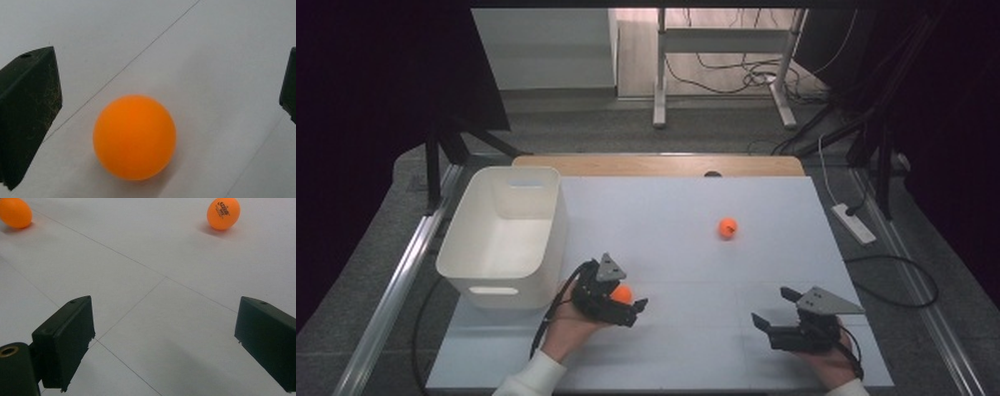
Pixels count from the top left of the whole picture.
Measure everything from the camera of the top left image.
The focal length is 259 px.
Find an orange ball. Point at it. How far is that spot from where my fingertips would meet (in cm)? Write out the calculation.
Where the fingertips would meet: at (165, 71), depth ~ 10.8 cm
Orange ball: at (135, 137), depth ~ 11.0 cm
Forward = object depth - fingertip depth = 11.0 - 10.8 = 0.2 cm
Right of the fingertips ~ -1.3 cm
Down from the fingertips ~ 2.8 cm
Total distance = sqrt(forward**2 + right**2 + down**2) = sqrt(0.2**2 + (-1.3)**2 + 2.8**2) = 3.1 cm
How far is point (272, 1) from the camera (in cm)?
19.3
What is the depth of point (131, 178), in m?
0.12
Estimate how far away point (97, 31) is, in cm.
17.4
